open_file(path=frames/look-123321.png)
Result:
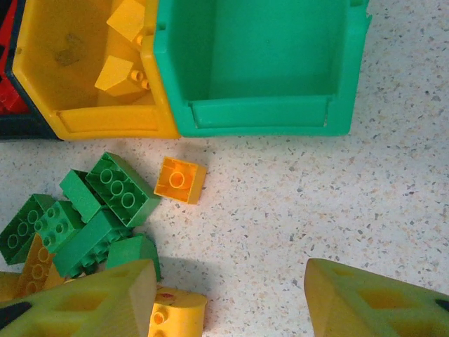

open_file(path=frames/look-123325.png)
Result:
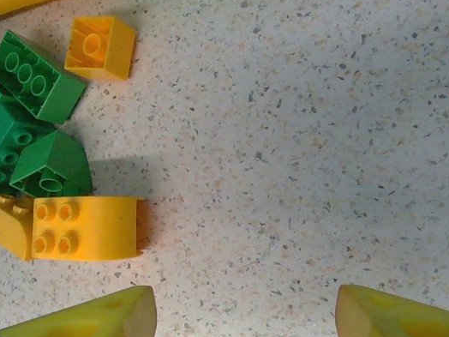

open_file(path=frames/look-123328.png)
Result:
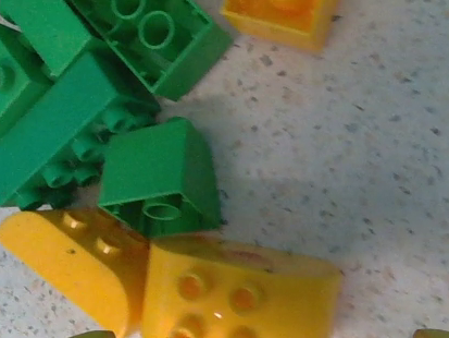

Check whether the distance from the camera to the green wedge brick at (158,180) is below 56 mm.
No.
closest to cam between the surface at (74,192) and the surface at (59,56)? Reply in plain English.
Should be the surface at (59,56).
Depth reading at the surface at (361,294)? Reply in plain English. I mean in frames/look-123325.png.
Looks like 79 mm.
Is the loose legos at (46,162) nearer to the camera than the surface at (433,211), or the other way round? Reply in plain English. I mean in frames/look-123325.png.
The surface at (433,211) is nearer.
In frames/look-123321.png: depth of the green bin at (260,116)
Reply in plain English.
I'd estimate 187 mm.
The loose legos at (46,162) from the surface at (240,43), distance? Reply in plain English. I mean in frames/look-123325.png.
roughly 125 mm
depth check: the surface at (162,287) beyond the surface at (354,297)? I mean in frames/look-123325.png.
Yes.
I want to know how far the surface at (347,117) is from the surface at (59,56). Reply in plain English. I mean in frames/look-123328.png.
About 101 mm.
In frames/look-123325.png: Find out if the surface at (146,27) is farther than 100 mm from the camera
Yes.
